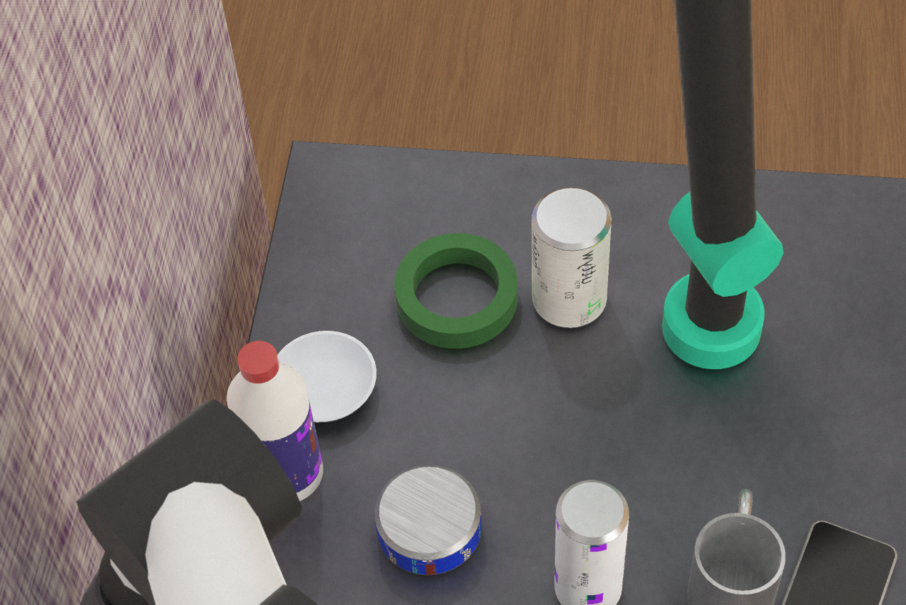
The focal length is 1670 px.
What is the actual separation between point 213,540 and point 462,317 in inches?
23.69

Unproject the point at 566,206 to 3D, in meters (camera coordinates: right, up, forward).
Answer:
(0.095, 0.080, 1.386)

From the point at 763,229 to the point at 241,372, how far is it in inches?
16.66

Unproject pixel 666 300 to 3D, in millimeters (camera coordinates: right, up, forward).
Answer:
(184, 2, 1436)

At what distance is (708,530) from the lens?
126.6 centimetres

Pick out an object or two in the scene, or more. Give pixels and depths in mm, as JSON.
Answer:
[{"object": "can", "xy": [428, 519], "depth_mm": 1322}]

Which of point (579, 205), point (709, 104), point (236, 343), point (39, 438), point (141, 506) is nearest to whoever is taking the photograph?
point (141, 506)

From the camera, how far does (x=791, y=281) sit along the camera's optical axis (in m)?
1.482

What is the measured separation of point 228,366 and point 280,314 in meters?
0.135

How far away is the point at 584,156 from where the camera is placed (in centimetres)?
257.5

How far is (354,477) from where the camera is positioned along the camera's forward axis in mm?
1387

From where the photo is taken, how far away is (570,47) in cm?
270.7

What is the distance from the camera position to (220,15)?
1.470 m

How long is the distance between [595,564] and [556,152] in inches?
56.01

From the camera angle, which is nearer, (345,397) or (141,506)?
(141,506)

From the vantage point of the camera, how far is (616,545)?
1.213m

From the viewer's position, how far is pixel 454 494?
4.378 ft

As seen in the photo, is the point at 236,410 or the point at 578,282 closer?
the point at 236,410
